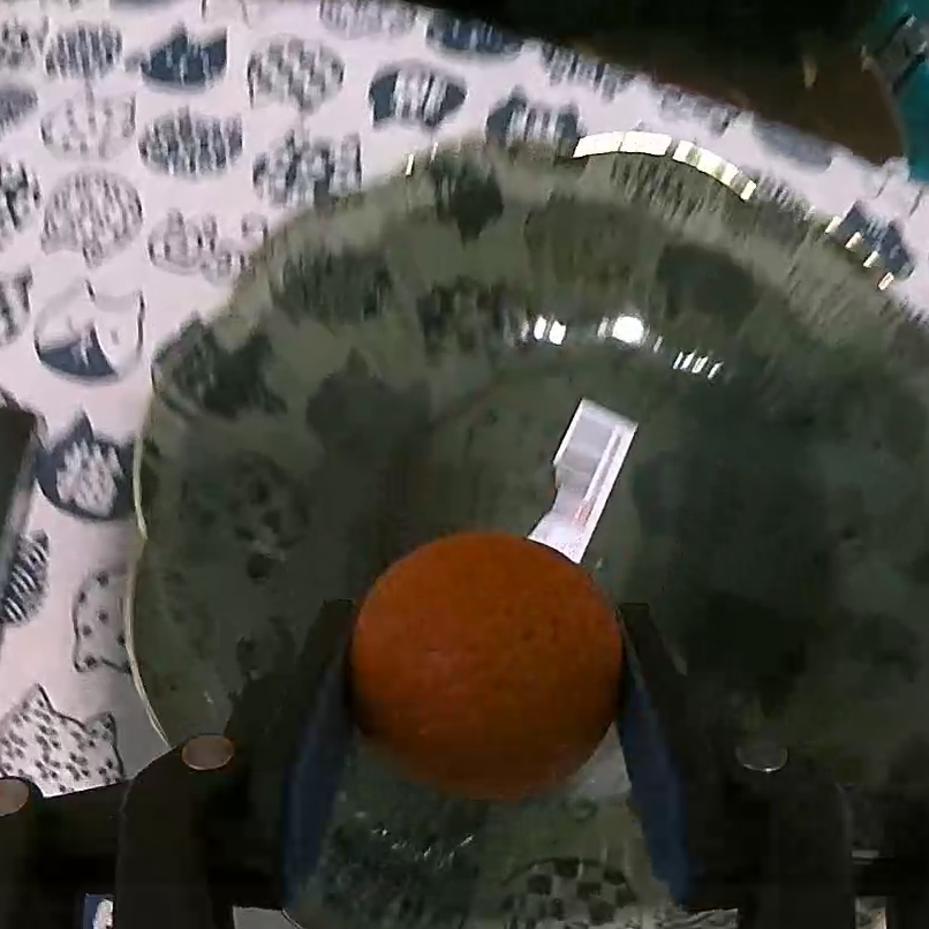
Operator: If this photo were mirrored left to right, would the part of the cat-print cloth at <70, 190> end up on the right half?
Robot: Yes.
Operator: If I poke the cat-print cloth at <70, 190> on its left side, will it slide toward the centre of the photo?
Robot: Yes.
